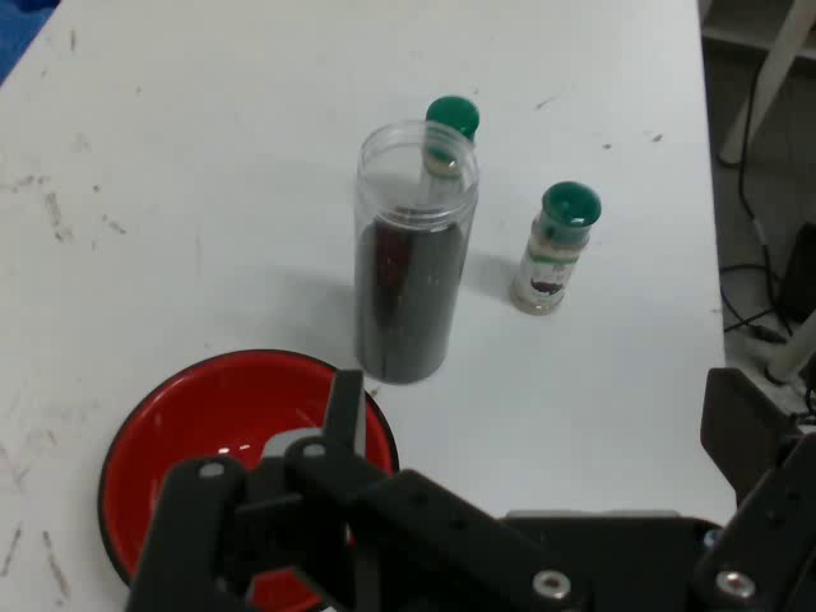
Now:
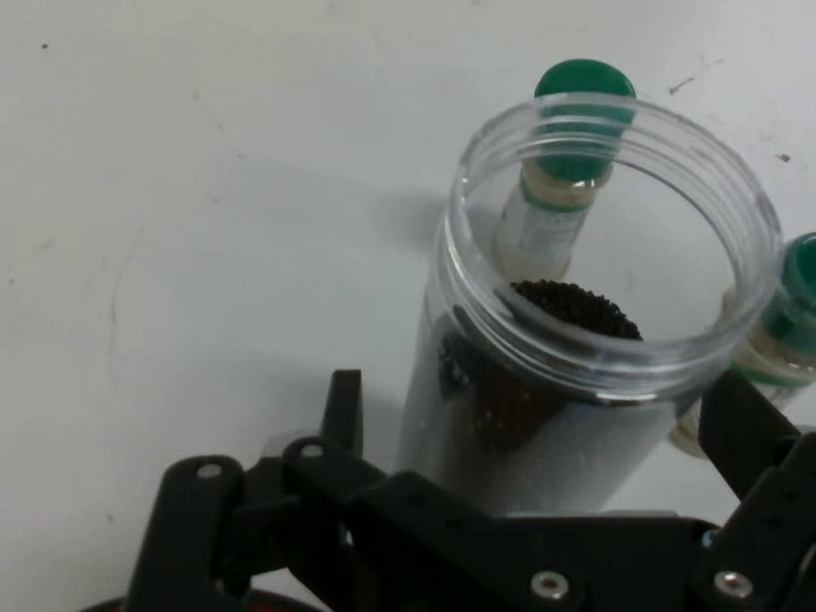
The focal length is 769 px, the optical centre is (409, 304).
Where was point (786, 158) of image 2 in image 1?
[608, 146]
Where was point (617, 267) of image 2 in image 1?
[495, 215]
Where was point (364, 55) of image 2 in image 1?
[342, 90]
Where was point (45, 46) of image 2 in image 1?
[140, 91]
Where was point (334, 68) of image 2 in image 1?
[324, 99]
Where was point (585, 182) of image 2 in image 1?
[460, 163]
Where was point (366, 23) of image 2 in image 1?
[344, 68]
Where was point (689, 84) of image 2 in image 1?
[551, 102]
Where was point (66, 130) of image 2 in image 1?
[161, 144]
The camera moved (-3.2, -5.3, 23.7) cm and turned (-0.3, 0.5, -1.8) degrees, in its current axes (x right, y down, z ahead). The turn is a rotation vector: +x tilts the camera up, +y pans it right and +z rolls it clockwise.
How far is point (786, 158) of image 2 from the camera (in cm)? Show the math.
Match in image 1: (608, 146)
Lens distortion: small
Corrected for the turn = (608, 146) rotated by (0.3, -0.5, 1.8) degrees = (606, 148)
Parallax in x = 606 − 786 = -180 px
Pixels from centre = 606 − 409 = 197 px
Depth = (focal length × move right − pixels from centre × move ahead) ÷ parallax = (769 × (-3.2) − 197 × 23.7) ÷ (-180) = (-2460.8 − 4668.9) ÷ (-180) = -7129.7 ÷ (-180) = 39.6 cm
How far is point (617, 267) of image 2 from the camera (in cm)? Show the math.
Match in image 1: (495, 215)
Lens distortion: small
Corrected for the turn = (495, 215) rotated by (0.3, -0.5, 1.8) degrees = (491, 214)
Parallax in x = 491 − 617 = -126 px
Pixels from centre = 491 − 409 = 82 px
Depth = (focal length × move right − pixels from centre × move ahead) ÷ parallax = (769 × (-3.2) − 82 × 23.7) ÷ (-126) = (-2460.8 − 1943.4) ÷ (-126) = -4404.2 ÷ (-126) = 35.0 cm
